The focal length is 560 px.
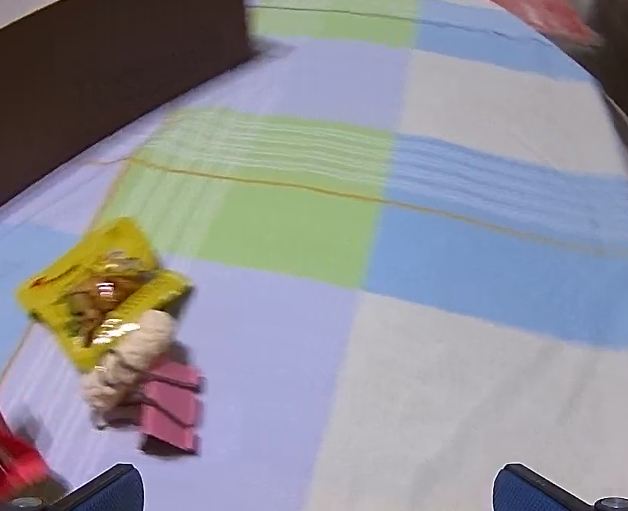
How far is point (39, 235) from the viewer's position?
1.082 ft

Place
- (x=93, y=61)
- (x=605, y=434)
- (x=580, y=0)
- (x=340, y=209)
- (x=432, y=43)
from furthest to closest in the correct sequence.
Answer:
1. (x=580, y=0)
2. (x=432, y=43)
3. (x=93, y=61)
4. (x=340, y=209)
5. (x=605, y=434)

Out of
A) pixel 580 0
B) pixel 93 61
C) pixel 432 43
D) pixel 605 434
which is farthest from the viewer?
pixel 580 0

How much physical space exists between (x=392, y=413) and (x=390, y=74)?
0.306 metres

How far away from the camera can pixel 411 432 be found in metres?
0.231

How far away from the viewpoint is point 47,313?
268mm

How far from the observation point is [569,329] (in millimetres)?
264

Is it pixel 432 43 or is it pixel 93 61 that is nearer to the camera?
pixel 93 61

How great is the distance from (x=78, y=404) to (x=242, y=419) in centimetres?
8.3

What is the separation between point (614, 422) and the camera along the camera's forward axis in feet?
0.739

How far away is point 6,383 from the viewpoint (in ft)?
0.835

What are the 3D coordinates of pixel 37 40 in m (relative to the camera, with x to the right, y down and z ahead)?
(-0.179, -0.146, 0.317)

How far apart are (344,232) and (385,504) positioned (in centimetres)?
15.7

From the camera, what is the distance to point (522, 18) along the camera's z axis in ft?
2.490

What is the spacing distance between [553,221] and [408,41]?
25.8 cm

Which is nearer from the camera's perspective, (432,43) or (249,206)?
(249,206)

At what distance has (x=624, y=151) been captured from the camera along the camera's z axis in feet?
1.232

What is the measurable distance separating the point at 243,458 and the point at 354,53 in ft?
1.223

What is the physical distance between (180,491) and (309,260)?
0.140 m

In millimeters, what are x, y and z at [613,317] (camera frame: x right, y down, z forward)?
(160, 29, 268)

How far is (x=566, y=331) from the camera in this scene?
264mm

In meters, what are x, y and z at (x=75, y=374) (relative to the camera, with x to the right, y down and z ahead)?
(-0.120, 0.057, 0.258)
